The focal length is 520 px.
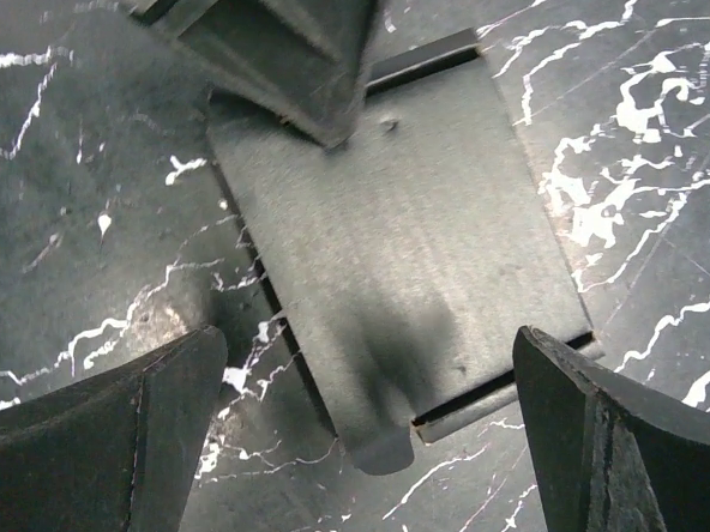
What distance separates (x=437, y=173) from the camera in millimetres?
189

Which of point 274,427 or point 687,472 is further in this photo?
point 274,427

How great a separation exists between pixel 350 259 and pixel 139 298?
0.08 m

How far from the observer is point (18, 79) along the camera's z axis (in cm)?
19.5

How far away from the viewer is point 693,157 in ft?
0.76

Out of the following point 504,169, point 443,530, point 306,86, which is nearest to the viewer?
point 306,86

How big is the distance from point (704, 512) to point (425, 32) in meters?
0.20

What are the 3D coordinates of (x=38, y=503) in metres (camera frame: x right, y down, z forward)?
(-0.043, 0.033, 0.073)

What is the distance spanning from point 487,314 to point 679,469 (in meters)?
0.13

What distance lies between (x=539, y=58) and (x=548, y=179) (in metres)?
0.05

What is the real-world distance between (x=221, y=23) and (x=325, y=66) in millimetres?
34

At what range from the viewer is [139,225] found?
20.0 cm

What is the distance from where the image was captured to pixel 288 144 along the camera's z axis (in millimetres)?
184

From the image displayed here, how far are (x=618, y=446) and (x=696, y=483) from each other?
0.068ft

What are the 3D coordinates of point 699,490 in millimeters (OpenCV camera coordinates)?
(41, 27, 58)

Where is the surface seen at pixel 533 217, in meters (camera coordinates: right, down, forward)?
(0.068, -0.018, 0.193)

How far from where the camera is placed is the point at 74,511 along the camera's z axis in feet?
0.27

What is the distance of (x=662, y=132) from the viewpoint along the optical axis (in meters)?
0.23

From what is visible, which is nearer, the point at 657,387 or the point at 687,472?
the point at 687,472

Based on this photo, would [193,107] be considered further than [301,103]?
Yes

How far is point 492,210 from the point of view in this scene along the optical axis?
7.52 inches

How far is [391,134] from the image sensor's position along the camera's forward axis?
0.19m

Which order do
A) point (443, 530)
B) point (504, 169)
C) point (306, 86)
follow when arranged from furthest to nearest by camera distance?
point (443, 530)
point (504, 169)
point (306, 86)
